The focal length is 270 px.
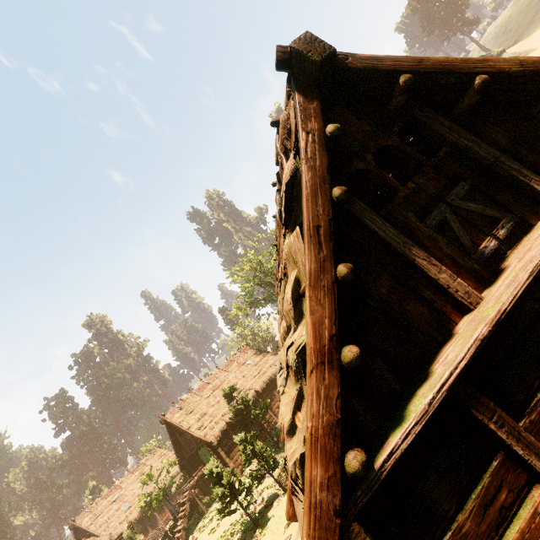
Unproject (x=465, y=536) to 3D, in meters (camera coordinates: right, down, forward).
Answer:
(1.74, 2.37, 2.41)

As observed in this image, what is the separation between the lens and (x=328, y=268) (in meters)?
3.00

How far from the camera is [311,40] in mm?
3686

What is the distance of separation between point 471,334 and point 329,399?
169 cm

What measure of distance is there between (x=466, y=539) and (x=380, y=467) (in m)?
0.96

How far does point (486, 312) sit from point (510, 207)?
190 cm

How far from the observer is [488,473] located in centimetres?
255

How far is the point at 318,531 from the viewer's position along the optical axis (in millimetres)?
2266

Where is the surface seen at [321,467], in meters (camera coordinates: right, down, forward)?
(0.46, 1.76, 2.41)

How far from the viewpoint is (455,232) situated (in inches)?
148

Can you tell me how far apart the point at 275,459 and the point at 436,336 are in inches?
616

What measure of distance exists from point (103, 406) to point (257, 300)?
66909 mm

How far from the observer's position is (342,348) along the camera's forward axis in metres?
2.74

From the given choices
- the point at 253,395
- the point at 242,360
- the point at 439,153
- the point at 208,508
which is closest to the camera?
the point at 439,153

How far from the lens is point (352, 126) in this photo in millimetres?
4340

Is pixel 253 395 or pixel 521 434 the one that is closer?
pixel 521 434

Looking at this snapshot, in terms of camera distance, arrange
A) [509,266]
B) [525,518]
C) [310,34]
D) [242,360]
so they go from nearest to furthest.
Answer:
[525,518]
[509,266]
[310,34]
[242,360]

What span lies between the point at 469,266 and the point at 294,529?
12.0m

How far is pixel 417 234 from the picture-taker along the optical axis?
3717mm

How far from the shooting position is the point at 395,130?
13.9 feet

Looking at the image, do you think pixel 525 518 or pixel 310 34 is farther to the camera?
pixel 310 34

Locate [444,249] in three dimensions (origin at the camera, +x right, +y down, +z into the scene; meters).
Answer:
(2.35, -0.28, 3.64)

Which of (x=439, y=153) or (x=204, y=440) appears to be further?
(x=204, y=440)
